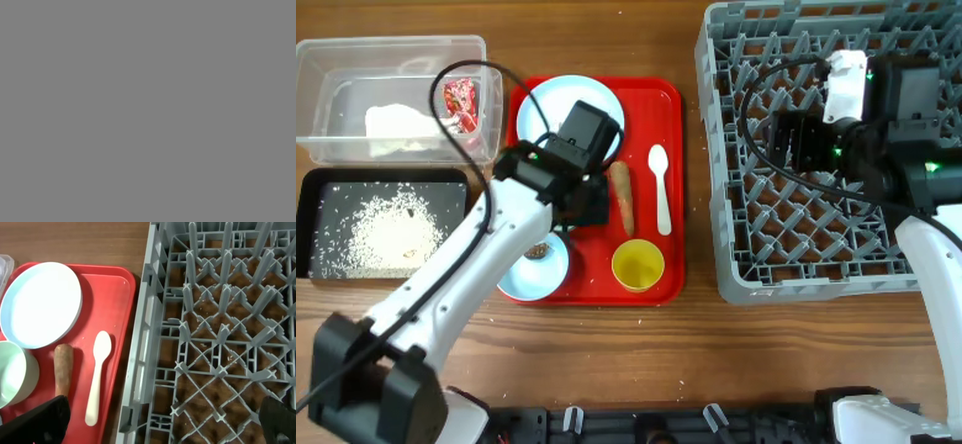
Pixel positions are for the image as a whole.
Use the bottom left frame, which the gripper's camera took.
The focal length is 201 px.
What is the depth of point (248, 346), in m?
0.305
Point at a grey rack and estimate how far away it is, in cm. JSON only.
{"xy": [247, 333], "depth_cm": 31.0}
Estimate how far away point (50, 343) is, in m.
0.371
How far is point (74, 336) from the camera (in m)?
0.382
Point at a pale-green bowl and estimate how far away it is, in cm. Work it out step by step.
Position in the image: (0, 377)
Opposite edges: (4, 341), (4, 406)
Apparent size = 406 − 341 = 65 px
True size ≈ 12.0 cm
Distance from the camera = focal length × true size ÷ apparent size = 201 × 12.0 ÷ 65 = 37.1 cm
